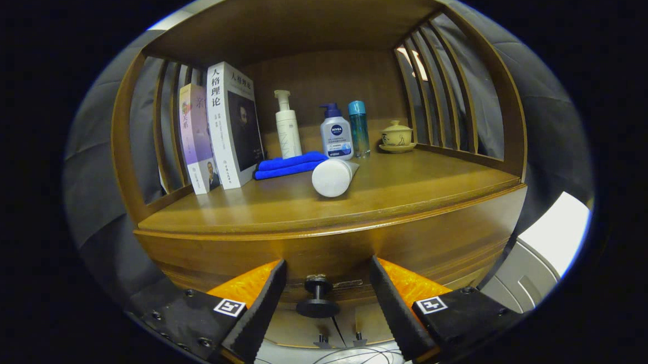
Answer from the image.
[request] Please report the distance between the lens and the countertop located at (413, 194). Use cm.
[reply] About 16 centimeters.
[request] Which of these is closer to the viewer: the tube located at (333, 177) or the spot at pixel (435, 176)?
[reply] The tube located at (333, 177).
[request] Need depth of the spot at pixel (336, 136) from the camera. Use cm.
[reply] About 35 centimeters.
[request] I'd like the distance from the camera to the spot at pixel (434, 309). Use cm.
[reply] About 5 centimeters.
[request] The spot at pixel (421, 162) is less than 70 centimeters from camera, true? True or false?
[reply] True.
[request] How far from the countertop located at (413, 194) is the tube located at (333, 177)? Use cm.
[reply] About 8 centimeters.
